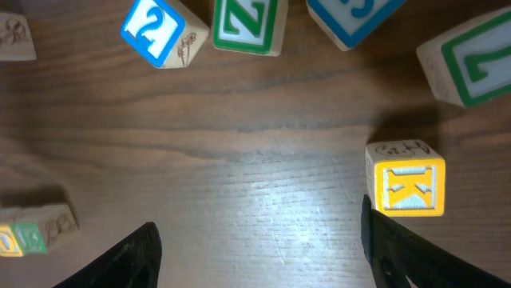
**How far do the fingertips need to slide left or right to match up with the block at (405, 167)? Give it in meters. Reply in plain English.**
To line the gripper up with the block at (405, 167), it needs to move 0.072 m right.

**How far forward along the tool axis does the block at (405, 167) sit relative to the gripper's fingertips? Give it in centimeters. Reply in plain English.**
The fingertips would draw level with the block at (405, 167) after a forward move of 3.5 cm.

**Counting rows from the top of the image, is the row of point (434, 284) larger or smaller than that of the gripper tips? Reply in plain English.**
The row number is larger for point (434, 284).

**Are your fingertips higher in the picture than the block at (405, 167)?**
No.

